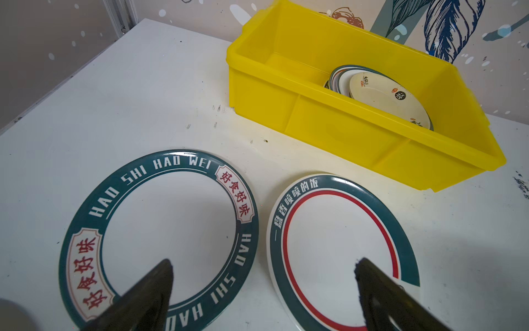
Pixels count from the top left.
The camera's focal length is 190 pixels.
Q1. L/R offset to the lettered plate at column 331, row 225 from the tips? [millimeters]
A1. 90 millimeters to the right

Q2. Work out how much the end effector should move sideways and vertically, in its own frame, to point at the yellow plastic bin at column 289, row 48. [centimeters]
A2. 6.4 centimeters to the right; 11.2 centimeters up

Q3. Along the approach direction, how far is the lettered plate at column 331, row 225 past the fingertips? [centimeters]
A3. approx. 11.7 centimeters

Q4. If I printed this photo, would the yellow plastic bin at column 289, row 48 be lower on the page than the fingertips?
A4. no

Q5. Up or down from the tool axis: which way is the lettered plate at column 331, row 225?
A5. down

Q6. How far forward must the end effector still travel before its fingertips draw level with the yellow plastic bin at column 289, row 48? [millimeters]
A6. approx. 418 millimeters

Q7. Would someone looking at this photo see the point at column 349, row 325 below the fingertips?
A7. yes

